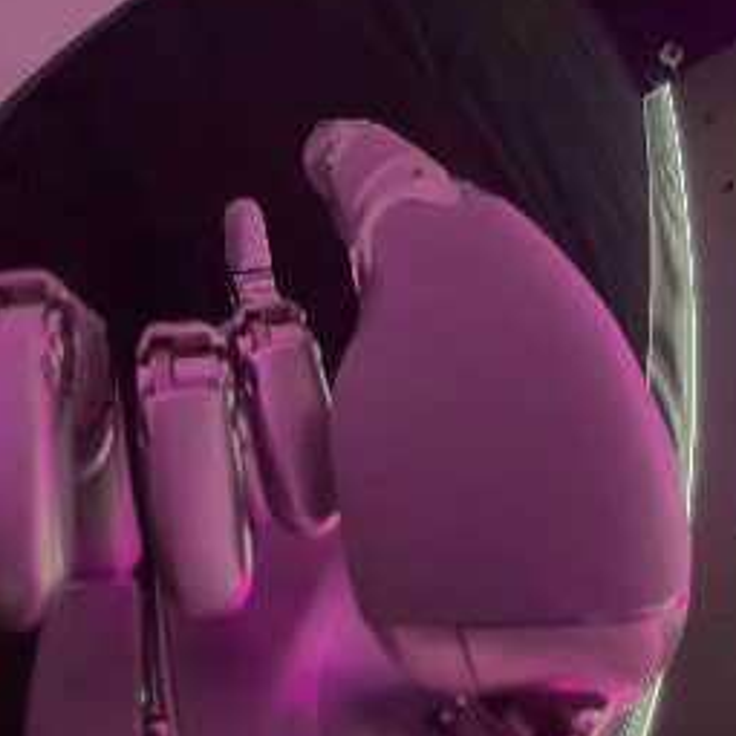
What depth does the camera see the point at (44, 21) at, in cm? It's 12.3 cm away.
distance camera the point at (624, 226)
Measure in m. The point at (624, 226) sits about 1.497 m away.
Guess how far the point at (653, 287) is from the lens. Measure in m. Maybe 1.559 m.
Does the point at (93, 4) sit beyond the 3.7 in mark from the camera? Yes.
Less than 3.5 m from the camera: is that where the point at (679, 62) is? Yes.
